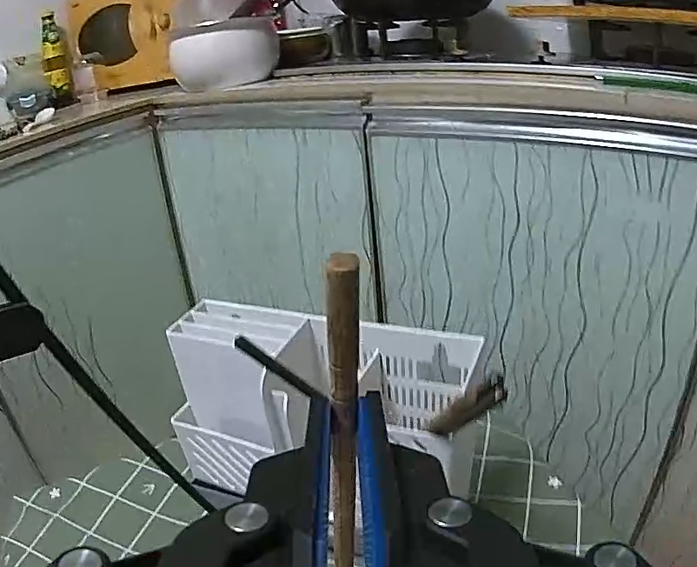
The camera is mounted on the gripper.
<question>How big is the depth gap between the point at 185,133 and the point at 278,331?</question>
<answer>46.7 cm</answer>
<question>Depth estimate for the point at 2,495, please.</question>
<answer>74.7 cm</answer>
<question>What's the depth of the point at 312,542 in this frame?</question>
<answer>7.7 cm</answer>
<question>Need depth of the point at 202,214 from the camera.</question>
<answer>93.5 cm</answer>
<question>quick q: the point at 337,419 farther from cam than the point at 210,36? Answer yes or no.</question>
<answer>No</answer>
